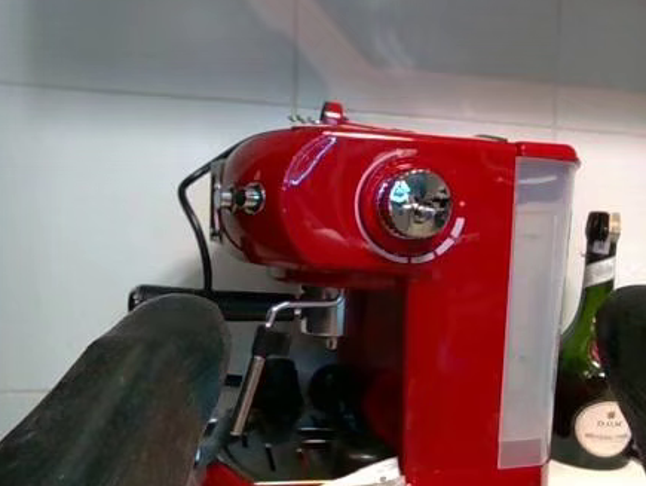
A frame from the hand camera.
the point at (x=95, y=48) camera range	22.3 in
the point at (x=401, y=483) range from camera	15.0 in
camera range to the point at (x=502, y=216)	15.9 in
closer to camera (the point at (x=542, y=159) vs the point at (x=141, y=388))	the point at (x=141, y=388)
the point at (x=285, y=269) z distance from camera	16.6 in
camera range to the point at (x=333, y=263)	15.2 in
